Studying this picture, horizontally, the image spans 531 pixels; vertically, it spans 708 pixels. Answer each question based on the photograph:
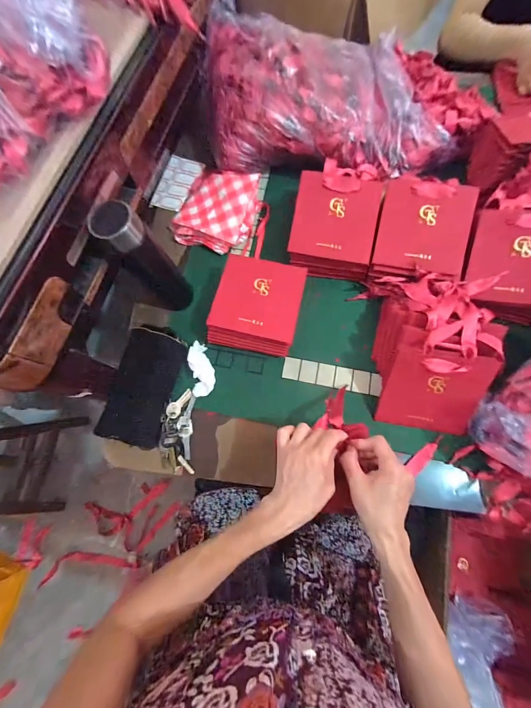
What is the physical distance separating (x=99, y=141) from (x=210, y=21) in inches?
14.71

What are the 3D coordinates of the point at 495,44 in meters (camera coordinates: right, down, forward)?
(0.527, -0.707, 0.650)

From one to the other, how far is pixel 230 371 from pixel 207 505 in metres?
0.260

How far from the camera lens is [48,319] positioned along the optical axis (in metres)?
0.344

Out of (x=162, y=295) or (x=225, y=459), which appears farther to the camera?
(x=162, y=295)

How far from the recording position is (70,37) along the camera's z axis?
273 millimetres

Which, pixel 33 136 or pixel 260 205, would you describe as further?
pixel 260 205

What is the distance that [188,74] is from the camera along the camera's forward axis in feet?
1.654

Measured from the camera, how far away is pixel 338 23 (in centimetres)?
64.5

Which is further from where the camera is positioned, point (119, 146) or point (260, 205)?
point (260, 205)

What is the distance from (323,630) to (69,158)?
1.965 feet

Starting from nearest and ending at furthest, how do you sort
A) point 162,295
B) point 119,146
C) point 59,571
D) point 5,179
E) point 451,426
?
1. point 5,179
2. point 119,146
3. point 451,426
4. point 162,295
5. point 59,571

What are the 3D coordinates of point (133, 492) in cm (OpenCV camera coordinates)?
(-42.2, 44.1, 90.6)

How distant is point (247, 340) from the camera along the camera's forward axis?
0.493 metres

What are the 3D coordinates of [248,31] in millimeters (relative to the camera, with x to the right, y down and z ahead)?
(-29, -538, 475)

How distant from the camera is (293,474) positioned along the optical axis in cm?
34.5

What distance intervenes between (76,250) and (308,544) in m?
0.567

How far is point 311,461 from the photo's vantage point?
34.6 cm

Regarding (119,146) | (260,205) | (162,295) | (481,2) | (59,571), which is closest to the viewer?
(119,146)

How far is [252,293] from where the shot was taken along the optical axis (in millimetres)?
477

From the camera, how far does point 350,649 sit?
0.307m

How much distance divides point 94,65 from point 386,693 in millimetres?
715

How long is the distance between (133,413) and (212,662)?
0.347 meters
